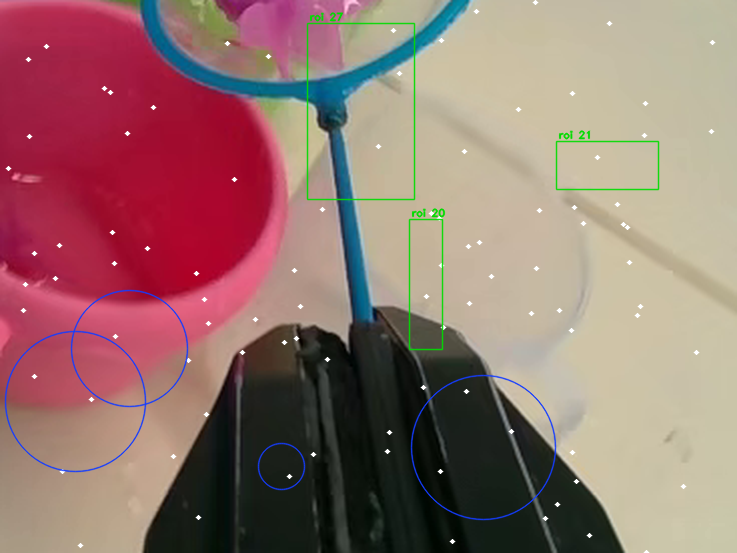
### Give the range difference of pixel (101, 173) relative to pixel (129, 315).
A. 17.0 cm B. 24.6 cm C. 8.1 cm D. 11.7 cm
C.

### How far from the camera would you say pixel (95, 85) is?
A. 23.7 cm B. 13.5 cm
A.

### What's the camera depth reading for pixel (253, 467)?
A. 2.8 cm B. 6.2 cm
B.

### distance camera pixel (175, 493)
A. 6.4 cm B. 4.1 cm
A.

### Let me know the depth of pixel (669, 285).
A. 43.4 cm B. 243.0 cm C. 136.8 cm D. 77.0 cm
A.

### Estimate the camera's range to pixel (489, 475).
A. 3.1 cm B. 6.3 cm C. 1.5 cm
B.

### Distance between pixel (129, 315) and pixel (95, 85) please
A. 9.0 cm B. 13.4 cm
A.

